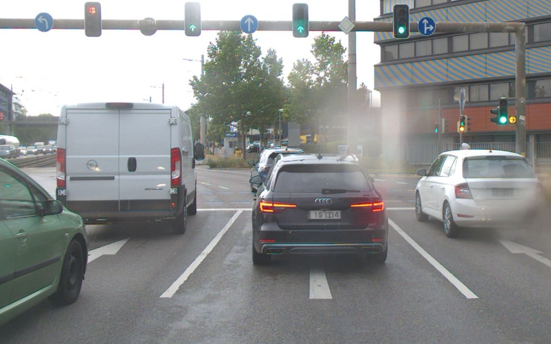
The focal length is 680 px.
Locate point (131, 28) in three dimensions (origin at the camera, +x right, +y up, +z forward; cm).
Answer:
(-460, 438, 2217)

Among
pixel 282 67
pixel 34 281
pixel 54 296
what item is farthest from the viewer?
pixel 282 67

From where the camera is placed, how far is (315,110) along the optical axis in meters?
47.3

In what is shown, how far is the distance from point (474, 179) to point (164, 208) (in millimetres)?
5124

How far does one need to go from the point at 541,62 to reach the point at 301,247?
45.6 metres

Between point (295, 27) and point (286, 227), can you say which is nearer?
point (286, 227)

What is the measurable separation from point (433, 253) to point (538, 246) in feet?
7.06

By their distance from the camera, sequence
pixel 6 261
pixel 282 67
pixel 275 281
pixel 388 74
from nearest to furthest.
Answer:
pixel 6 261 < pixel 275 281 < pixel 282 67 < pixel 388 74

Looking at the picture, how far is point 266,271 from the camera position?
8.24 meters

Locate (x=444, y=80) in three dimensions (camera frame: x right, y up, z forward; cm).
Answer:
(1393, 715, 5507)

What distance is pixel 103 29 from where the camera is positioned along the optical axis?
866 inches

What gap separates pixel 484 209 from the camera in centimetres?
1090

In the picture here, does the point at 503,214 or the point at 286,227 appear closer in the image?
the point at 286,227

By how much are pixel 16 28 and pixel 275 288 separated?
56.3 ft

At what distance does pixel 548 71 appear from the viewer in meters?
48.2

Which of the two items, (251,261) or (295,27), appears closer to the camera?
(251,261)

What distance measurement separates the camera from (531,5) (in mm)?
49052

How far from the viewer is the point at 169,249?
10.6 meters

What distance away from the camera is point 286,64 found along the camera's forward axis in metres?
53.7

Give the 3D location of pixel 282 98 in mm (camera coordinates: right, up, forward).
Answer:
(496, 5417, 52654)

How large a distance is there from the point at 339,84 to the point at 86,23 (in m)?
24.8

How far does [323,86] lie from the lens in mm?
47145

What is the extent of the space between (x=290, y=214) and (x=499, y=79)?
156 ft
